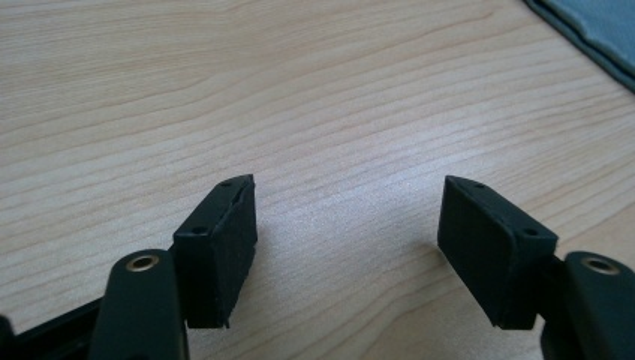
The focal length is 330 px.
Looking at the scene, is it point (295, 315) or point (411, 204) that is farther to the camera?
point (411, 204)

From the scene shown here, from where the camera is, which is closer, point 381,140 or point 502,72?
point 381,140

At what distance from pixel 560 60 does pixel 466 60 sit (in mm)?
48

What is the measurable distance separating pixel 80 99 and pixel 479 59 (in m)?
0.184

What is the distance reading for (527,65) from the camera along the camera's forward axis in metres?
0.158

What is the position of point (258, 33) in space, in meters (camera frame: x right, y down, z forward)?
(-0.030, -0.074, 0.164)

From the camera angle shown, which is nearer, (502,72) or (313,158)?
(313,158)

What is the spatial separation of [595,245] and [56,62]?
232mm

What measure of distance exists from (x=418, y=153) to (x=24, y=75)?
0.175 meters

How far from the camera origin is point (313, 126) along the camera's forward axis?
0.134 m

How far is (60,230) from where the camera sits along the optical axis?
0.351ft

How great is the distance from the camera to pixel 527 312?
6.7 cm

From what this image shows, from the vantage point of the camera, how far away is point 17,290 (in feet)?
0.319

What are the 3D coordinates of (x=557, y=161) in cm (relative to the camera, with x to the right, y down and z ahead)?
(9.6, -0.8, 12.8)

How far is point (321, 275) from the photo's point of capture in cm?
10.3

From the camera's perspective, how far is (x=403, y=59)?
0.517ft

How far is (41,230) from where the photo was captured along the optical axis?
0.107 metres
